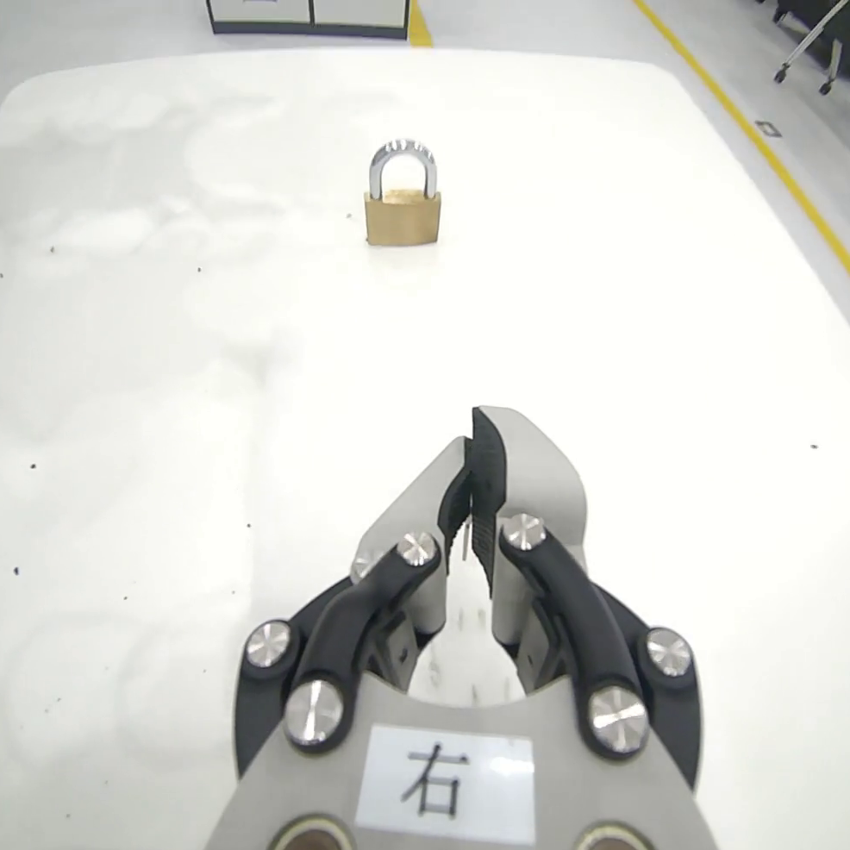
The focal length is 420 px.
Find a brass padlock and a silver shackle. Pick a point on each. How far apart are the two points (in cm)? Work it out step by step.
Brass padlock: pixel (396, 216), depth ≈ 24.5 cm
Silver shackle: pixel (400, 146), depth ≈ 21.6 cm
Offset in the image plane ≈ 2.4 cm
Depth offset = 24.5 - 21.6 = 2.9 cm
Straight-line distance = sqrt(offset in the image plane^2 + depth offset^2) = sqrt(2.4^2 + 2.9^2) = 3.8 cm
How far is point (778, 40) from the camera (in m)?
2.363
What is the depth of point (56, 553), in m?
0.173
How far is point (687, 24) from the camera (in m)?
2.239
